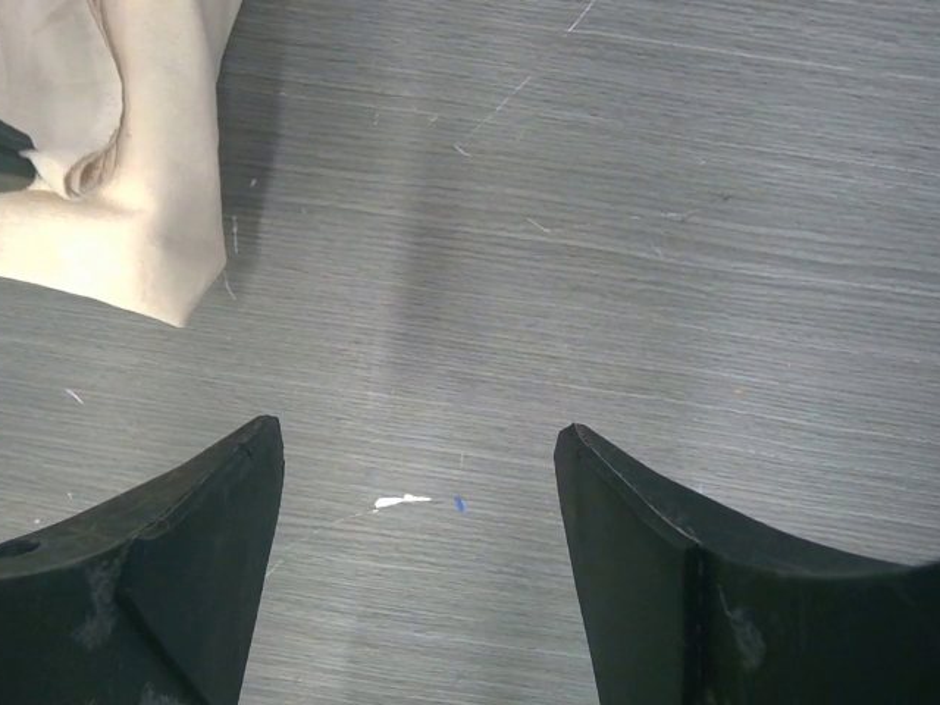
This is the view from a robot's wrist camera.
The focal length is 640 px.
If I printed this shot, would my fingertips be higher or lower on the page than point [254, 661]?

The fingertips are higher in the shot.

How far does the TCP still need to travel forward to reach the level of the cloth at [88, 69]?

12.3cm more.

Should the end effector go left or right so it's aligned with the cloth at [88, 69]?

Left, I think.

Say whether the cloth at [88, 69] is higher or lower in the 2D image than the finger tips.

The cloth at [88, 69] is higher in the 2D image.

